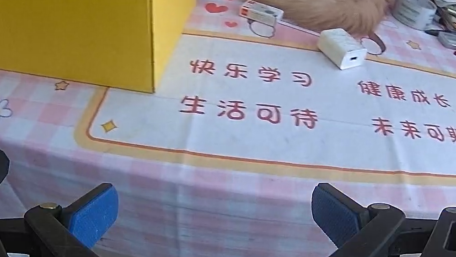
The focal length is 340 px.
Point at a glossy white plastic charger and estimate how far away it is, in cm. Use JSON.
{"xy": [344, 48], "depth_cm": 38.0}
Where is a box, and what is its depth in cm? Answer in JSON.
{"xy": [66, 26], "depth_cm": 28.8}
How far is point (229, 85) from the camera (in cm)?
35.1
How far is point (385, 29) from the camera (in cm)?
49.2
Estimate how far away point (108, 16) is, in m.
0.276
